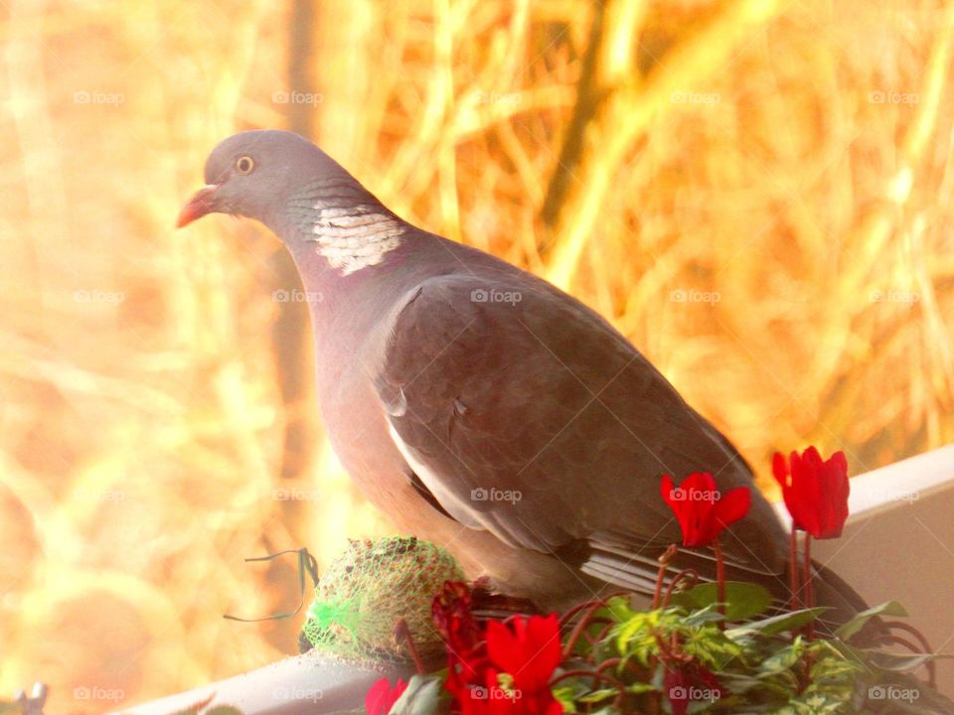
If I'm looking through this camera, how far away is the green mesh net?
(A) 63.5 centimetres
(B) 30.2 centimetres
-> (A) 63.5 centimetres
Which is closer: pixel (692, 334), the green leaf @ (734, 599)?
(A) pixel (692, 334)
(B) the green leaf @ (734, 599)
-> (B) the green leaf @ (734, 599)
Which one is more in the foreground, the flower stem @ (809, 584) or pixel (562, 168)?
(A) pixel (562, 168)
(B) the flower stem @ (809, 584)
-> (B) the flower stem @ (809, 584)
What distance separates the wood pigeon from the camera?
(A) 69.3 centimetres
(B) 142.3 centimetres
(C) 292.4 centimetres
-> (A) 69.3 centimetres
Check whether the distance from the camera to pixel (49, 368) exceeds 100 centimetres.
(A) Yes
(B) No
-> (B) No
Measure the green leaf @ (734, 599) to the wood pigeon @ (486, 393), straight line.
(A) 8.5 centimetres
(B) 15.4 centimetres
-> (B) 15.4 centimetres
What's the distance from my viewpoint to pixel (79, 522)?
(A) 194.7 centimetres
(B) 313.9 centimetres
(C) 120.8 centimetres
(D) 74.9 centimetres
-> (D) 74.9 centimetres
